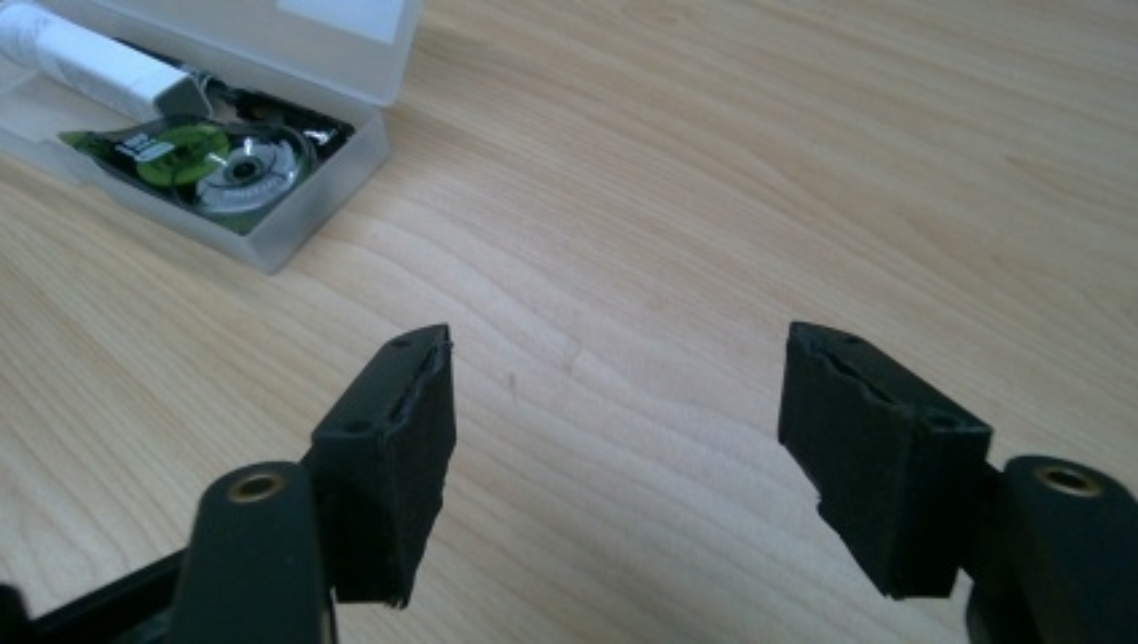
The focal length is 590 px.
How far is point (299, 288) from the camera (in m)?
0.195
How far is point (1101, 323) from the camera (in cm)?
19.1
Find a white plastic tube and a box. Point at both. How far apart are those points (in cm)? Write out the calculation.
White plastic tube: pixel (148, 89), depth ~ 21.7 cm
Box: pixel (315, 52), depth ~ 22.6 cm
Difference in the image plane ~ 6.1 cm
Depth difference = 22.6 - 21.7 = 0.9 cm
Straight-line distance = sqrt(difference in the image plane**2 + depth difference**2) = sqrt(6.1**2 + 0.9**2) = 6.2 cm
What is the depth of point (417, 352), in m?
0.089
